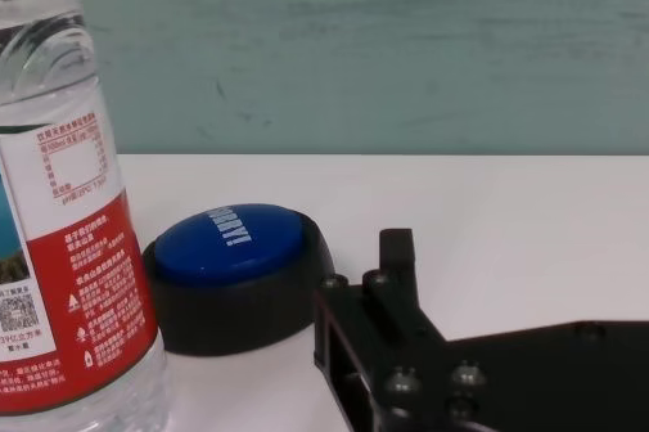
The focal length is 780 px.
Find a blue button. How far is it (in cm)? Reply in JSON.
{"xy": [222, 246], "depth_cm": 32.3}
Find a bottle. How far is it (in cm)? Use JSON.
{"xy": [57, 351], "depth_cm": 22.7}
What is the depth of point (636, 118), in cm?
47.0
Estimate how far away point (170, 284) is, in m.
0.318
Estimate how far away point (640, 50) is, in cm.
45.5
